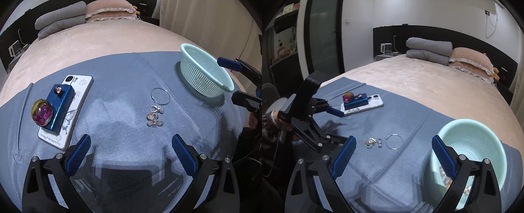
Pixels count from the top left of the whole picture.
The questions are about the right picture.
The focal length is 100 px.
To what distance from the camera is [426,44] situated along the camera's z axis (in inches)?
41.29

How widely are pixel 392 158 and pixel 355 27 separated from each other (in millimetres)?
2161

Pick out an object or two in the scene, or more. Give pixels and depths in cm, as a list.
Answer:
- pale mint perforated plastic basket [473, 129]: 18.8 cm

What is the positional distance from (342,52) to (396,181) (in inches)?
76.01

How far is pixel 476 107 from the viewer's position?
0.360 metres

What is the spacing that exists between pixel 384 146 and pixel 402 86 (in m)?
0.316

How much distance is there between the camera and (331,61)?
52.87 inches

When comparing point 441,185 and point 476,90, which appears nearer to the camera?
point 441,185

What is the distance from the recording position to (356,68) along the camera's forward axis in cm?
78.0

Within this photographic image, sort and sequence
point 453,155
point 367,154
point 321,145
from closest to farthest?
point 453,155
point 321,145
point 367,154

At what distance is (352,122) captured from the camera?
0.295 meters

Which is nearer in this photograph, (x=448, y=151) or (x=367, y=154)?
(x=448, y=151)

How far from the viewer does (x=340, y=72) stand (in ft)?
5.194

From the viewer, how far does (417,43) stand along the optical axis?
110.4cm

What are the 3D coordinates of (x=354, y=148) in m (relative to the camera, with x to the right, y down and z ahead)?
(-0.044, 0.045, 0.103)

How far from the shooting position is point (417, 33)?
4.358 feet

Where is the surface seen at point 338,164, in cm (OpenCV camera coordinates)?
(-4.4, 4.5, 6.4)

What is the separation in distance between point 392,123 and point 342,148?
0.709 feet
